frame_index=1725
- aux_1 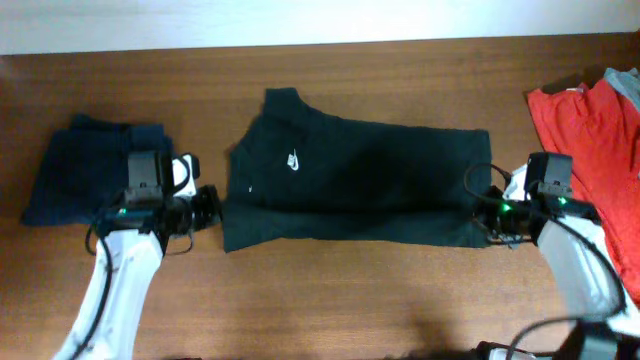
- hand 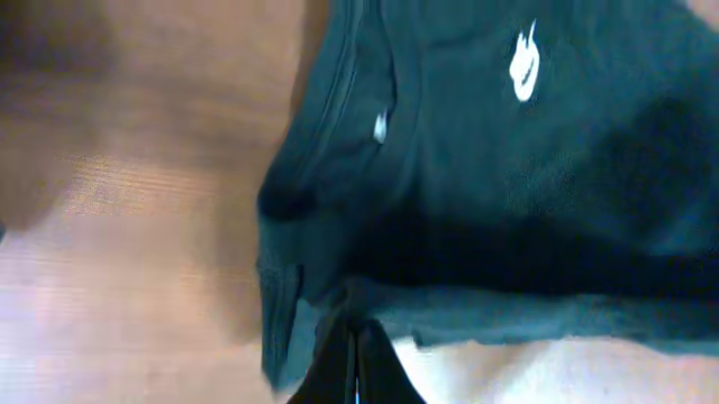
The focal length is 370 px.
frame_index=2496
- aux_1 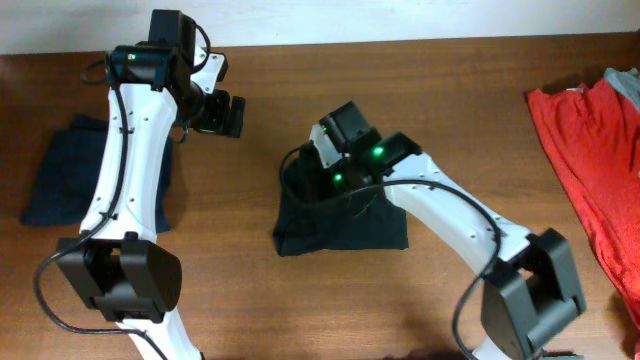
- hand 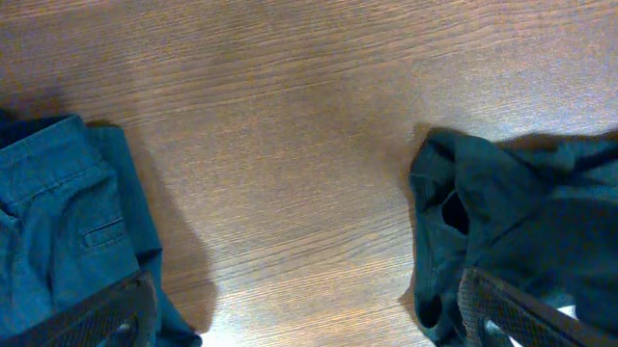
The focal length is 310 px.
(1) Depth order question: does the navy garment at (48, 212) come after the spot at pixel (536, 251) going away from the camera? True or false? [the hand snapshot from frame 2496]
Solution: false
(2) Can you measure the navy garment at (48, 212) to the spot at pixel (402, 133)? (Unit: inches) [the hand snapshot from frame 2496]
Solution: 11.5 inches
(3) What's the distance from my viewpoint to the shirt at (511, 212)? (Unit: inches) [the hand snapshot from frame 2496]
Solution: 11.9 inches
